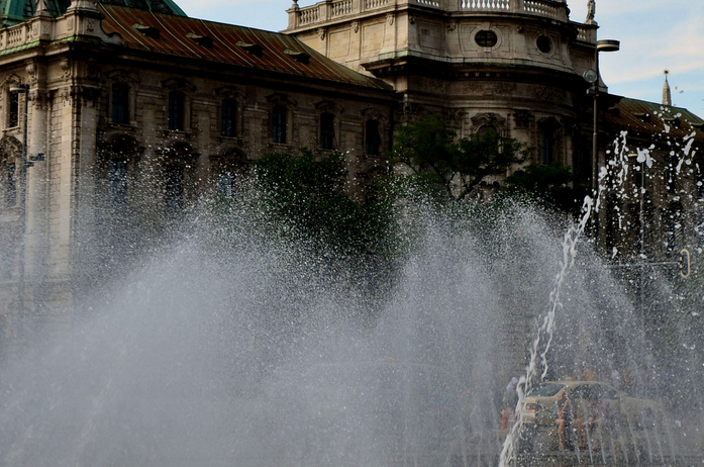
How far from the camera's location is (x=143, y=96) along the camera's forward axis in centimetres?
5895

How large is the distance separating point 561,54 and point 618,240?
2729cm

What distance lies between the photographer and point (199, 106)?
2368 inches

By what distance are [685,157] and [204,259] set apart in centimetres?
2872

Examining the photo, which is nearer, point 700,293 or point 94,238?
point 700,293

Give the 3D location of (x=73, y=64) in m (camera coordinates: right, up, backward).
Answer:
(-11.40, 6.93, -57.85)

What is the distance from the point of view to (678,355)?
3437 centimetres

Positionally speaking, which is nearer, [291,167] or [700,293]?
[700,293]

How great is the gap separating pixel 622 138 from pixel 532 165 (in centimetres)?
895

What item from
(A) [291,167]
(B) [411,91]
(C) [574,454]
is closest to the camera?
(C) [574,454]

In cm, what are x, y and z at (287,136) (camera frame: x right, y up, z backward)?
(-288, 433, -6282)

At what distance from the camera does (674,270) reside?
38320 millimetres

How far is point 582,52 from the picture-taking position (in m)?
70.5

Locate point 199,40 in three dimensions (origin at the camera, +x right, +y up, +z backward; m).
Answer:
(-6.77, 8.57, -62.61)

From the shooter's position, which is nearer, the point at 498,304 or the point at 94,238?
the point at 498,304

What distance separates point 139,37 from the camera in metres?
60.7

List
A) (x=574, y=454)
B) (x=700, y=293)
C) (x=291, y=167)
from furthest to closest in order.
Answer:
(x=291, y=167) > (x=700, y=293) > (x=574, y=454)

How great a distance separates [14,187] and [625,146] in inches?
1125

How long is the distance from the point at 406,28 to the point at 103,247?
2021cm

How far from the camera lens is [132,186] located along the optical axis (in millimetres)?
58093

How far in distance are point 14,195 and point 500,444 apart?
1367 inches

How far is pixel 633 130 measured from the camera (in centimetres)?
7297

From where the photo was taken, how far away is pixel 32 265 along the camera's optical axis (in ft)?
171
